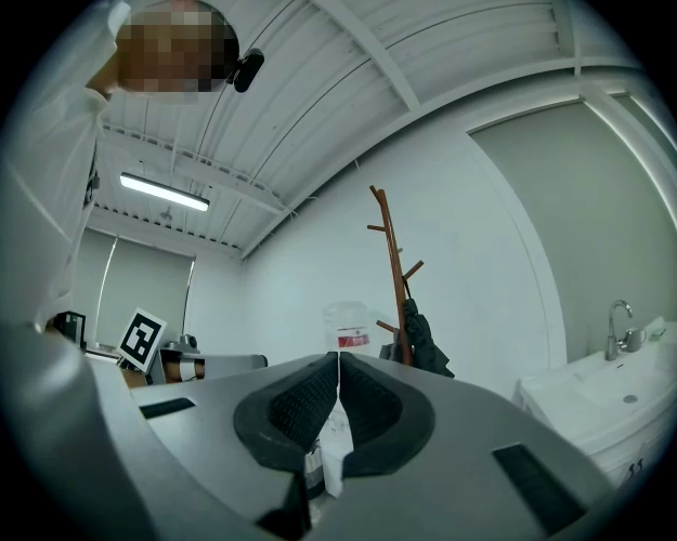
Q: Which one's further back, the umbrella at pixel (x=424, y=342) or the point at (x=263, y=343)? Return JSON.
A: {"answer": "point at (x=263, y=343)"}
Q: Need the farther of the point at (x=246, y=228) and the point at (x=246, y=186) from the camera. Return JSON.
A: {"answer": "point at (x=246, y=228)"}
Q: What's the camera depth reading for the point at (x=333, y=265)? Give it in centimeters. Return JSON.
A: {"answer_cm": 145}
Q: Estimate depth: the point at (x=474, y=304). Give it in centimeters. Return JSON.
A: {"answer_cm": 68}
